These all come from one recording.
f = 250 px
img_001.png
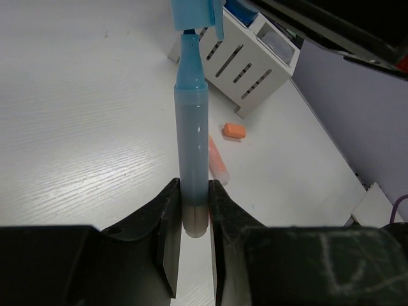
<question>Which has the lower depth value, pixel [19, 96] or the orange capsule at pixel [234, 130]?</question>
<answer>Pixel [19, 96].</answer>
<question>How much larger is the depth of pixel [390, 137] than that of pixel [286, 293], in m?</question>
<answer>0.572 metres.</answer>
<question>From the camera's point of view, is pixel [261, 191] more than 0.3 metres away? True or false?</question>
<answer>True.</answer>
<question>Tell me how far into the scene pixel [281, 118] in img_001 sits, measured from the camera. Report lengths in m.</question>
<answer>0.566 metres.</answer>
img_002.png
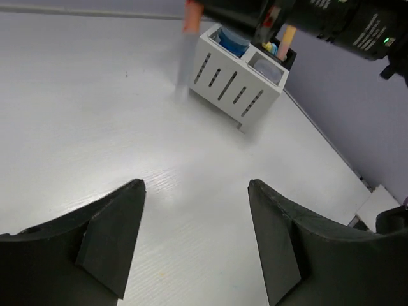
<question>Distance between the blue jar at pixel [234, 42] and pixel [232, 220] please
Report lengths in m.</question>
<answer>0.328 metres.</answer>
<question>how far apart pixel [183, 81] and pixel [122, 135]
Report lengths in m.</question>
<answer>0.222 metres.</answer>
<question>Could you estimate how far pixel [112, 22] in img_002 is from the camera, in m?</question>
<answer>0.586 metres.</answer>
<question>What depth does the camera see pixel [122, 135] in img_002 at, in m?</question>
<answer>0.425 metres.</answer>
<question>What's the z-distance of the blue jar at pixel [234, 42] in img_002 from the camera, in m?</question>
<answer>0.472 metres.</answer>
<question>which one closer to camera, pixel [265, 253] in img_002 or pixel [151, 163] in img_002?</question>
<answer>Pixel [265, 253] in img_002.</answer>
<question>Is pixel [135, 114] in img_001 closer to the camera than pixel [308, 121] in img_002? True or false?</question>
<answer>True.</answer>
